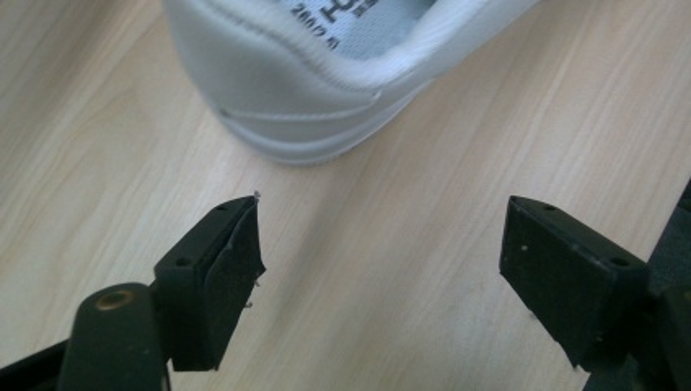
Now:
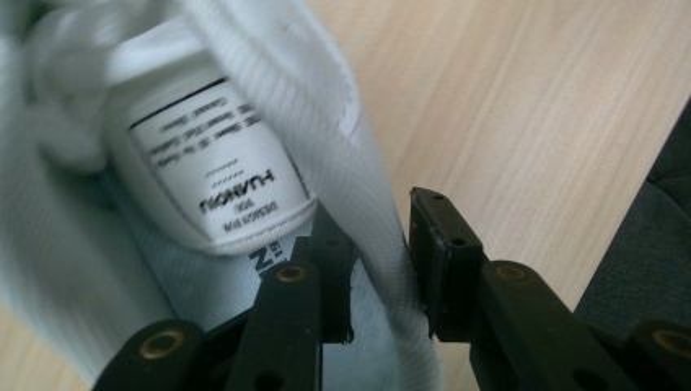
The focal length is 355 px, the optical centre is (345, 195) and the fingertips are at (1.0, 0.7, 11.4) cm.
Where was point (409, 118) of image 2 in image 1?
[482, 100]
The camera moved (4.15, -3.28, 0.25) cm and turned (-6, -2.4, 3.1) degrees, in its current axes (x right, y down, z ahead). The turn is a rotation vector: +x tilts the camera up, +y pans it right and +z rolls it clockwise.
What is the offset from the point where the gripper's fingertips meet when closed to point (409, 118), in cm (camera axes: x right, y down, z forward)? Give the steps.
Same point in image 1: (482, 100)
Lens distortion: small
Corrected for the turn = (482, 100) rotated by (6, 2.4, -3.1) degrees = (498, 49)
Disparity in x = 498 − 409 = 89 px
Pixels from centre = 498 − 345 = 153 px
Depth = (focal length × move right − pixels from centre × move ahead) ÷ disparity = (355 × 4.15 − 153 × 0.25) ÷ 89 = (1473.25 − 38.25) ÷ 89 = 1435 ÷ 89 = 16.1 cm
Right of the camera = (x − centre x) × depth ÷ focal length = (409 − 345) × 16.1 ÷ 355 = 2.9 cm
Down from the camera = (y − centre y) × depth ÷ focal length = (118 − 195) × 16.1 ÷ 355 = -3.5 cm
Offset = (right, down, depth) − fingertips = (2.9, -3.5, 16.1) − (1.0, 0.7, 11.4) = (1.9, -4.2, 4.7) cm
Would closing now pinch that exact spot? no
